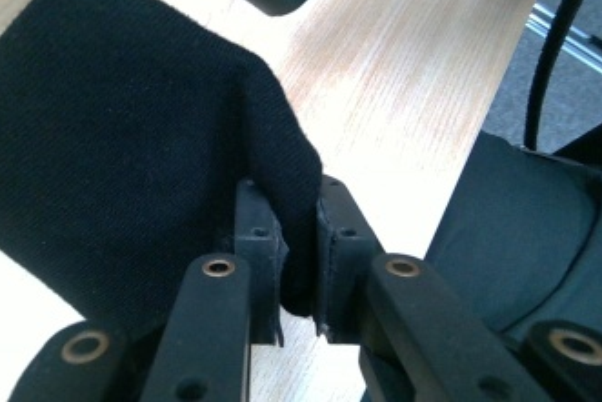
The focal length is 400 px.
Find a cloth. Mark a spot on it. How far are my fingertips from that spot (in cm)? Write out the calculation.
Where the fingertips would meet: pixel (281, 210), depth ≈ 11.4 cm
Cloth: pixel (71, 197), depth ≈ 7.6 cm
Forward = object depth - fingertip depth = 7.6 - 11.4 = -3.8 cm
Right of the fingertips ≈ -4.3 cm
Down from the fingertips ≈ -0.5 cm
Distance = √(forward² + right² + down²) = √((-3.8)² + (-4.3)² + (-0.5)²) = 5.8 cm
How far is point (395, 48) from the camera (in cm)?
17.4
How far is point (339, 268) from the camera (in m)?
0.073
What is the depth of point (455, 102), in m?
0.171
